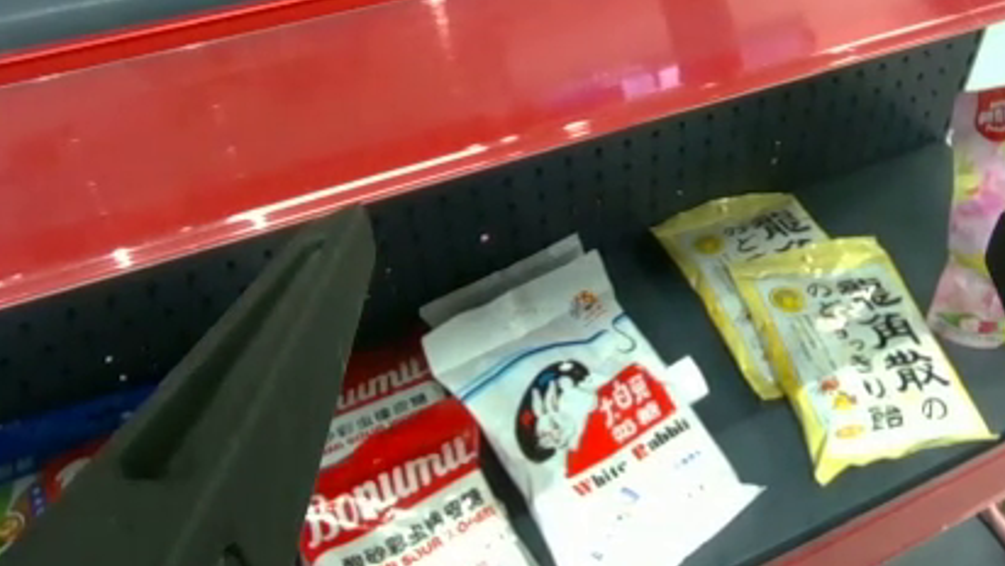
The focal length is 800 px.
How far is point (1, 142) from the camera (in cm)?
13.4
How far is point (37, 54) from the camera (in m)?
0.14
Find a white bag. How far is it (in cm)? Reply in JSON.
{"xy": [542, 357], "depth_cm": 54.5}
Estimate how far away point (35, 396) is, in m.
0.53
